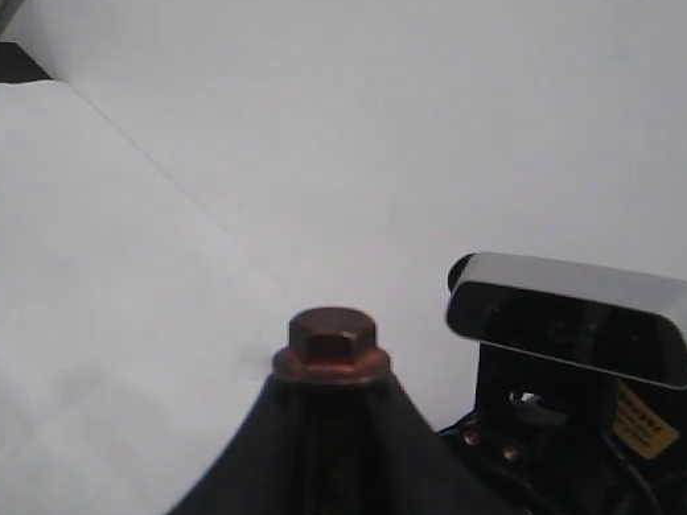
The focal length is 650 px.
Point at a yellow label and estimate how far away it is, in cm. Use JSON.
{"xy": [638, 429], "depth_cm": 20.4}
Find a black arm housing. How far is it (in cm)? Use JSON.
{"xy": [560, 490], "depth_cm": 19.3}
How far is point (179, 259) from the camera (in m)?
0.650
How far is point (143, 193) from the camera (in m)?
0.693
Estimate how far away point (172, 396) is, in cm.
50.5
